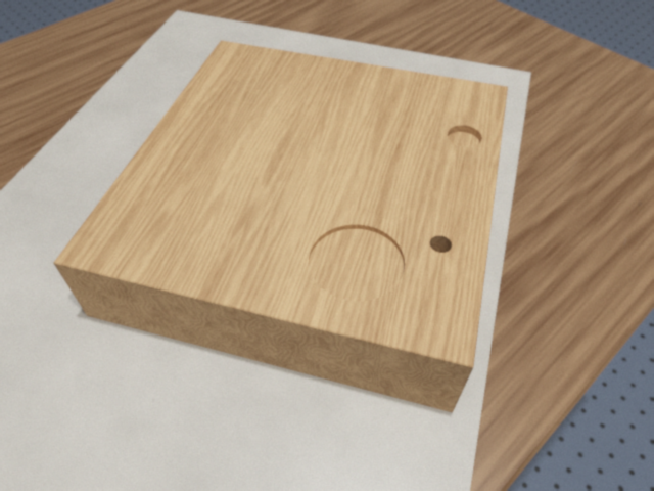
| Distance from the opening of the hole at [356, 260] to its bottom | 0.4 cm |
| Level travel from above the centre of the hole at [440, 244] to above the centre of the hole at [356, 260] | 4.5 cm |
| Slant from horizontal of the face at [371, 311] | 0 deg |
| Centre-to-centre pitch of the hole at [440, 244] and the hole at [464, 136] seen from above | 9.0 cm |
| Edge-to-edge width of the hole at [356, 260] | 4.9 cm |
